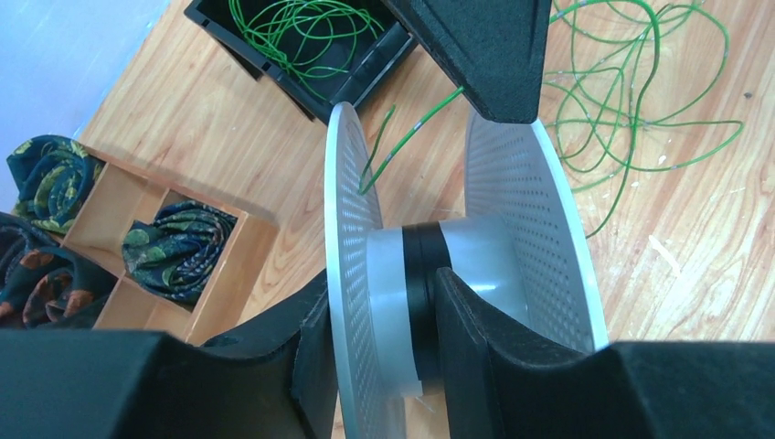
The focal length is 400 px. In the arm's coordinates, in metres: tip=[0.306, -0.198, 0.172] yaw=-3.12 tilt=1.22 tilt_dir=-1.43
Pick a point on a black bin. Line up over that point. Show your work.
Black bin: pixel (383, 50)
Spot straight below the gripper: (392, 272)
Gap right in the image ≈ -0.047 m
Gap up in the image ≈ 0.210 m
Image right, in the arm's axes = (cos(yaw), sin(yaw)) = (cos(-3.12), sin(-3.12)) = (-1.000, -0.022)
Image up, in the arm's axes = (-sin(yaw), cos(yaw)) = (0.022, -1.000)
Move = gap right × image right + gap up × image up = -0.047 × (-1.000, -0.022) + 0.210 × (0.022, -1.000) = (0.052, -0.209) m
Target = tip + move = (0.306, -0.198) + (0.052, -0.209) = (0.358, -0.407) m
Length of the move = √(0.052² + (-0.209)²) = 0.215 m
Lined up before the move (within 0.02 m)? 0.215 ≥ 0.02, so no
